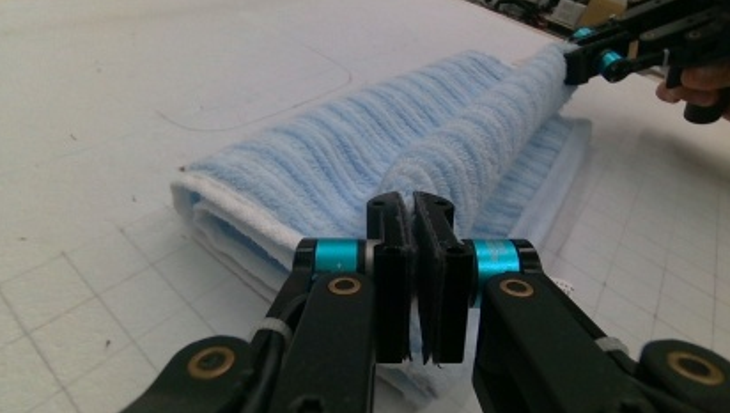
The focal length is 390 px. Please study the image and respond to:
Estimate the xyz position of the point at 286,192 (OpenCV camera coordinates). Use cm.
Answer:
(-3.0, -0.5, 14.9)

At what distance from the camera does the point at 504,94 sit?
211 millimetres

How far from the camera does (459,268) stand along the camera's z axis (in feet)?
0.252

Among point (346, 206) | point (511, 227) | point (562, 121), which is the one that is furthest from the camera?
point (562, 121)

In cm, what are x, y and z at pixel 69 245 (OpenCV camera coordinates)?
(-11.2, 1.5, 14.5)

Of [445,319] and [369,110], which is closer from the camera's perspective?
[445,319]

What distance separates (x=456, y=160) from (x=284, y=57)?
0.646 feet

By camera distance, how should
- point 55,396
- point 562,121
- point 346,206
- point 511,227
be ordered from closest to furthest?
point 55,396 → point 346,206 → point 511,227 → point 562,121

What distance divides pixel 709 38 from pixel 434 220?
0.253m

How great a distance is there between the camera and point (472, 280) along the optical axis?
7.9 centimetres

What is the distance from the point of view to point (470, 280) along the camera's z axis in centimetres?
7.8

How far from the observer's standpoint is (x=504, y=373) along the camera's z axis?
0.226 feet

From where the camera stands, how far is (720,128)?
1.224 feet

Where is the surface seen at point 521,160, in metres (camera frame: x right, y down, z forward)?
(0.097, -0.028, 0.236)

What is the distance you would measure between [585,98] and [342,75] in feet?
0.770

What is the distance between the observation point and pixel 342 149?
181 millimetres

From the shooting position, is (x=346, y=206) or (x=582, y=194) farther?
(x=582, y=194)

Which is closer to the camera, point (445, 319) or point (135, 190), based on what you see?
point (445, 319)

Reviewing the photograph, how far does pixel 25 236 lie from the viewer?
0.145 m

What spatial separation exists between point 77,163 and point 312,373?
0.182 meters

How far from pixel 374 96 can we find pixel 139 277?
142 mm

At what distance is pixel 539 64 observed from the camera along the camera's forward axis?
246 mm

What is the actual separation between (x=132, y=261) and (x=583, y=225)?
0.733ft
